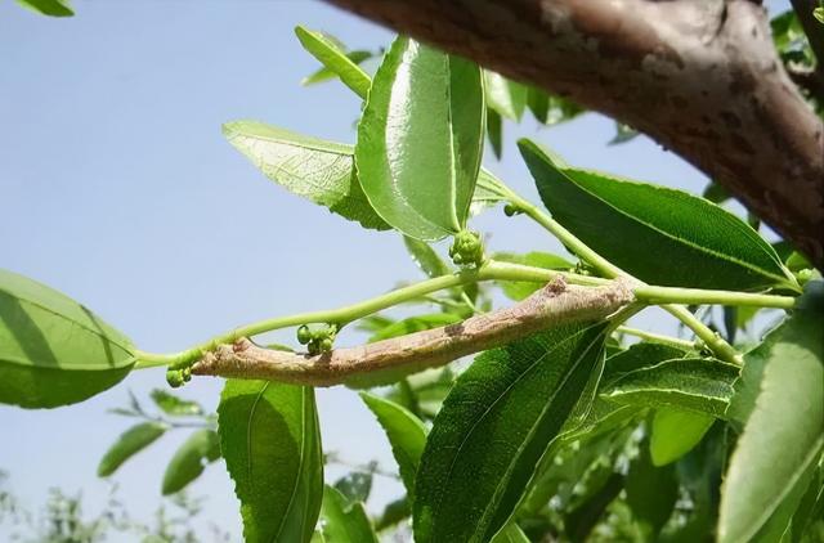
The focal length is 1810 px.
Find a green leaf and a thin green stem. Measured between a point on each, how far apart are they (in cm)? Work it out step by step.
Green leaf: pixel (655, 228), depth ≈ 27.8 cm
Thin green stem: pixel (491, 273), depth ≈ 26.7 cm
Offset in the image plane ≈ 2.7 cm
Depth offset = 27.8 - 26.7 = 1.1 cm
Total distance = √(offset in the image plane² + depth offset²) = √(2.7² + 1.1²) = 2.9 cm
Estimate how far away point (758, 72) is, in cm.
18.2
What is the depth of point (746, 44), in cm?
18.2
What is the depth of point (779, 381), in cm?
20.6
